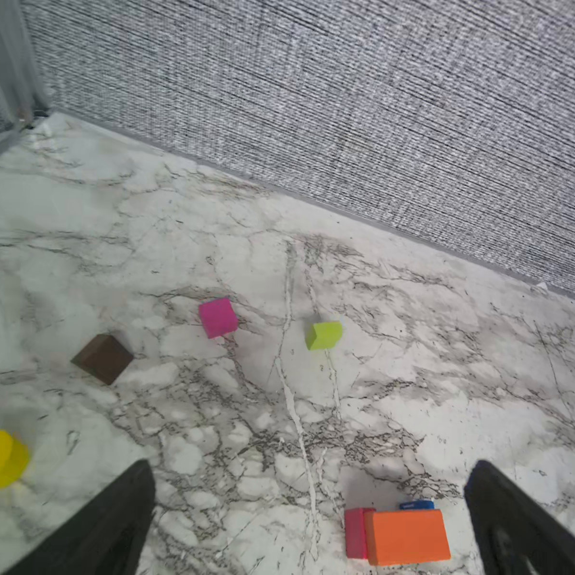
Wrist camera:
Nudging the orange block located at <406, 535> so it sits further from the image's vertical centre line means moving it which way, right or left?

right

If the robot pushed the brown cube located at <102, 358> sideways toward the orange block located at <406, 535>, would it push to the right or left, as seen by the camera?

right

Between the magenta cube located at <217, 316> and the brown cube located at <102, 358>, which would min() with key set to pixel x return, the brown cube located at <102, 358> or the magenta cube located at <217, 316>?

the brown cube

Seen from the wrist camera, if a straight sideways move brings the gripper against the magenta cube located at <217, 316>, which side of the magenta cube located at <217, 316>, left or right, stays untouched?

left

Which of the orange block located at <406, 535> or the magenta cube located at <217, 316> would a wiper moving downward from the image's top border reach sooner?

the magenta cube

